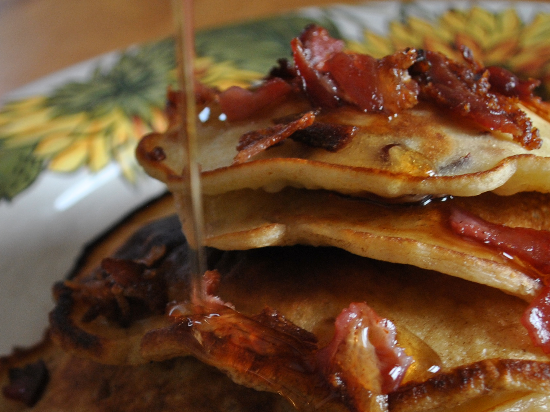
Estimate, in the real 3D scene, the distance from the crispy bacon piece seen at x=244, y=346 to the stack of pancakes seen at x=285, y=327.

0.8 centimetres

